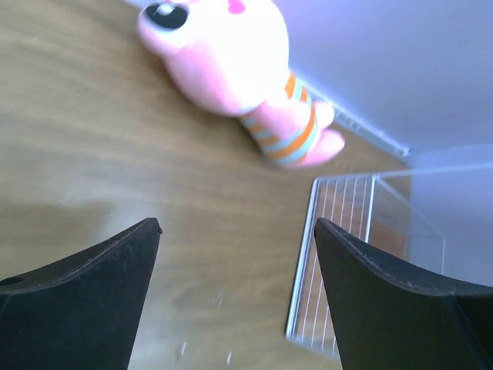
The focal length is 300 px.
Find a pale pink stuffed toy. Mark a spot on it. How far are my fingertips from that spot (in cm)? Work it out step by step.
Where the fingertips would meet: pixel (235, 226), depth ≈ 14.9 cm
Pale pink stuffed toy: pixel (223, 49), depth ≈ 20.2 cm
Ahead = object depth − fingertip depth = 20.2 − 14.9 = 5.3 cm
Right of the fingertips ≈ -1.0 cm
Down from the fingertips ≈ -11.2 cm
Straight-line distance = √(ahead² + right² + down²) = √(5.3² + (-1.0)² + (-11.2)²) = 12.4 cm
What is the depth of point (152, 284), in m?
0.238
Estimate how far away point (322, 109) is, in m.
0.292
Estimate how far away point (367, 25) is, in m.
0.284
